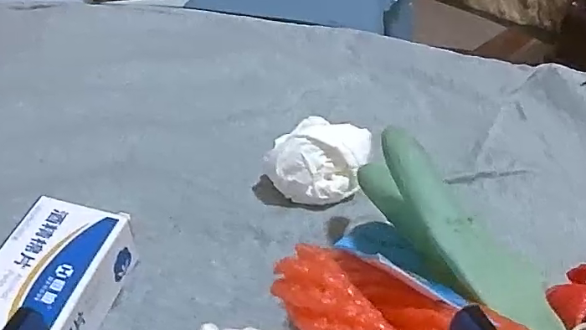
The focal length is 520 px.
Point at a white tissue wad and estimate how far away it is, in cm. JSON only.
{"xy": [313, 165], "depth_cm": 27.7}
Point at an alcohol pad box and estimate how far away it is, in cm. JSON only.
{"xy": [67, 263], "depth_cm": 22.3}
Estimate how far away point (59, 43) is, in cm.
48.1
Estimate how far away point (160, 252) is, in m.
0.27
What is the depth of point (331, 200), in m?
0.29
